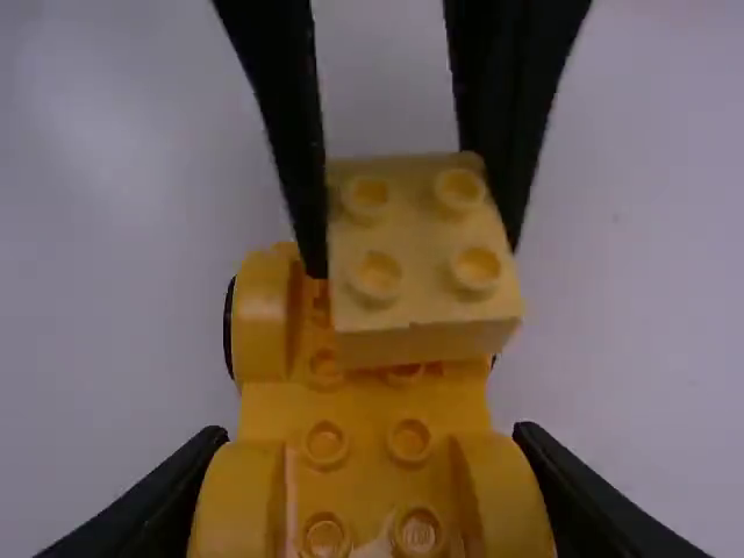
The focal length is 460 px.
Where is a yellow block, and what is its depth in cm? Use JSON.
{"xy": [422, 270], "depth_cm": 7.9}
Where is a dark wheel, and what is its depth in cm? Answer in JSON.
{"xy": [228, 316], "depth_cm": 9.3}
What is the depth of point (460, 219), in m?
0.083
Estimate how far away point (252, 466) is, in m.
0.072
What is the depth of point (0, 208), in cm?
15.7
